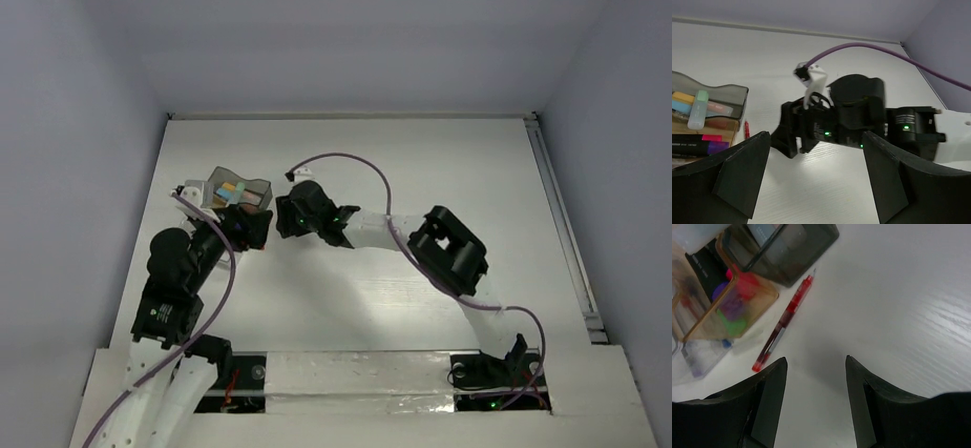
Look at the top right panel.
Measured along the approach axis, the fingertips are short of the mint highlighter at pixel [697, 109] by 13.4 cm.
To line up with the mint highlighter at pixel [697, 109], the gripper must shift left.
